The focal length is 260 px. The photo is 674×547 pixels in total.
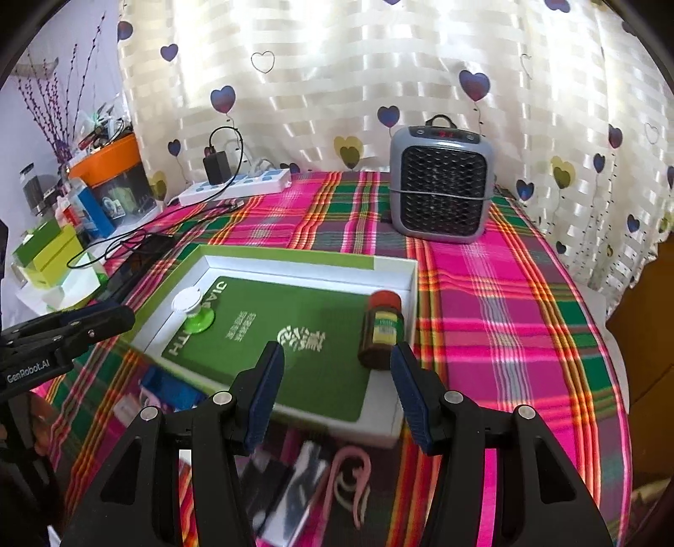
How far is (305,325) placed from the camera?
21.4 cm

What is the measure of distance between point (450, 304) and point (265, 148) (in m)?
0.491

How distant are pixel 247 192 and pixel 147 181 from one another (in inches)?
11.31

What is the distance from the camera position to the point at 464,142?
208 millimetres

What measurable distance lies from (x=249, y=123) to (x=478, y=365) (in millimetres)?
571

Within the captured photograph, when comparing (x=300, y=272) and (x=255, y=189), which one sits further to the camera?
(x=255, y=189)

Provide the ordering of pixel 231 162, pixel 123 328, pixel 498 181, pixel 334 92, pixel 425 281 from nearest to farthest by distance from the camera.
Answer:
1. pixel 123 328
2. pixel 425 281
3. pixel 334 92
4. pixel 498 181
5. pixel 231 162

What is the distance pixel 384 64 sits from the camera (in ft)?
1.104

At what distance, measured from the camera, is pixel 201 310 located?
22.2 centimetres

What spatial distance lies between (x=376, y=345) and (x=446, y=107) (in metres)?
0.467

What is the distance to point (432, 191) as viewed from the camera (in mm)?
248

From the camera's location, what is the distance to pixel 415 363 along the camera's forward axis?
3.75 inches

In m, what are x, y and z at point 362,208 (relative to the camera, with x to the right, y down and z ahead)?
(0.041, -0.109, 0.372)

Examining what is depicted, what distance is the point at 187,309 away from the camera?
0.196 metres

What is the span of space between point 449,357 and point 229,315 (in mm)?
194

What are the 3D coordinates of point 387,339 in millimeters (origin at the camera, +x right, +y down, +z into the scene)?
(34, 37, 162)

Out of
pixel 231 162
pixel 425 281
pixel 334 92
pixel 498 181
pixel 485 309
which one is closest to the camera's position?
pixel 485 309

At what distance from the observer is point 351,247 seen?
0.298 metres

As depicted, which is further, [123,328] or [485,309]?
[485,309]

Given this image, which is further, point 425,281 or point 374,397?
point 425,281

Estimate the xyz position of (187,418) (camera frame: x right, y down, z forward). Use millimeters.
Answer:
(-49, 46, 68)

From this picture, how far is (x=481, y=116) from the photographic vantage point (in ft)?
1.197

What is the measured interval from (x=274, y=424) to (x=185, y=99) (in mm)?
666
